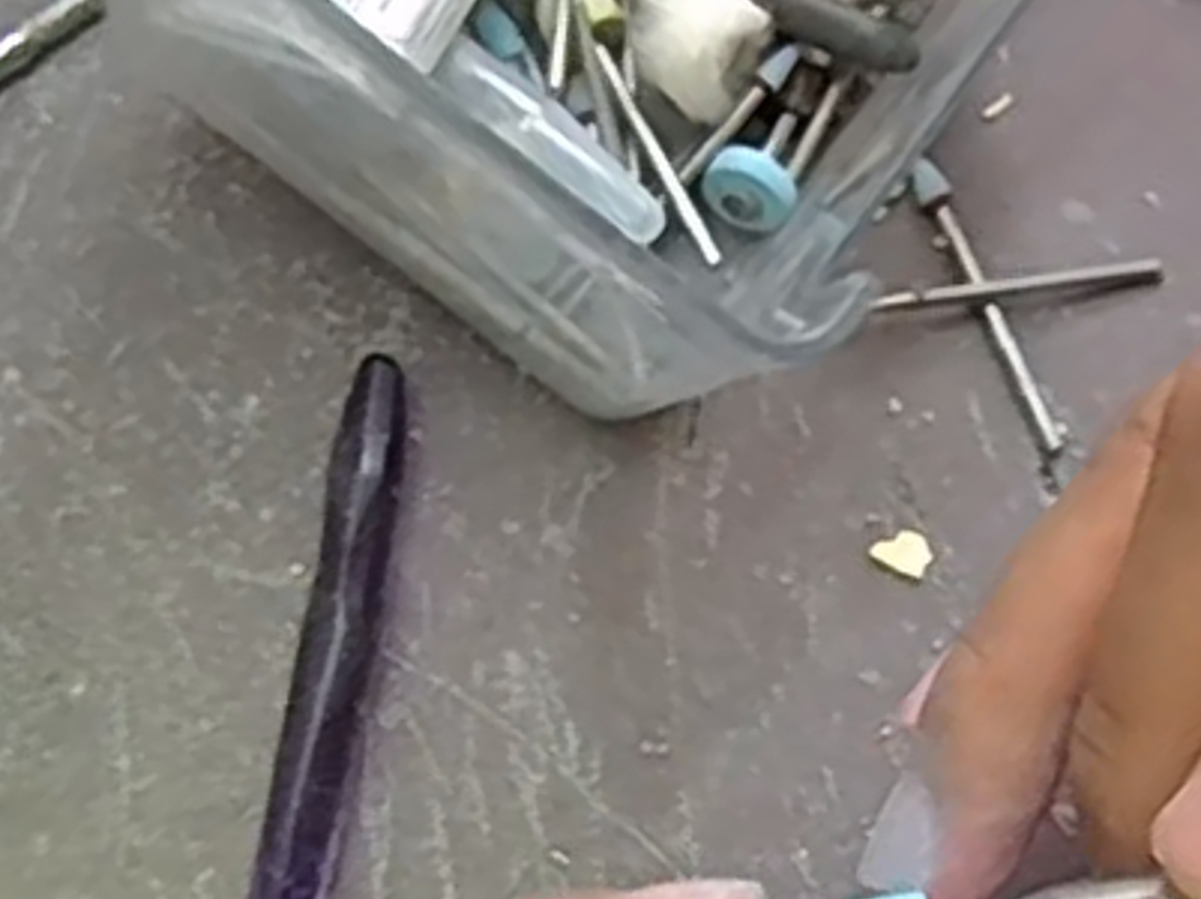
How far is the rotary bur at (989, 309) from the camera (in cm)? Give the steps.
Endpoints: (917, 162), (1058, 461)
Physical size ≈ 4.3 cm
Size in pixels = sqrt((1058 - 917)^2 + (461 - 162)^2) = 331 px
Focal length ≈ 1680 px
Depth = focal length * physical size / size in pixels = 1680 * 4.3 / 331 = 21.8 cm
